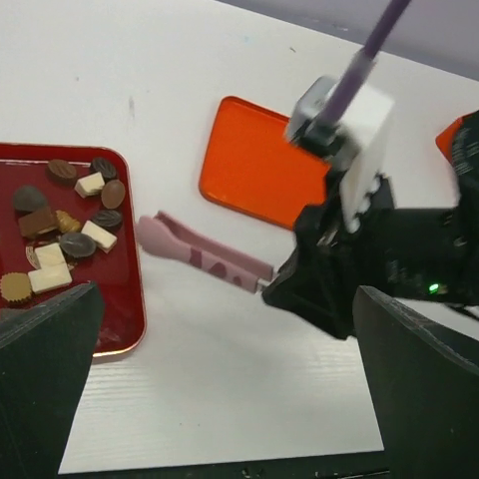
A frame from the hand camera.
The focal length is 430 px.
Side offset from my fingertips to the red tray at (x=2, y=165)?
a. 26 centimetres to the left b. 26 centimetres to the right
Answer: a
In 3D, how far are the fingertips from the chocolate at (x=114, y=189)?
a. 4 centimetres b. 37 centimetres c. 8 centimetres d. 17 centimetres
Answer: b
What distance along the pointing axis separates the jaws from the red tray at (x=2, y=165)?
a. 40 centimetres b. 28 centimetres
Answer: b
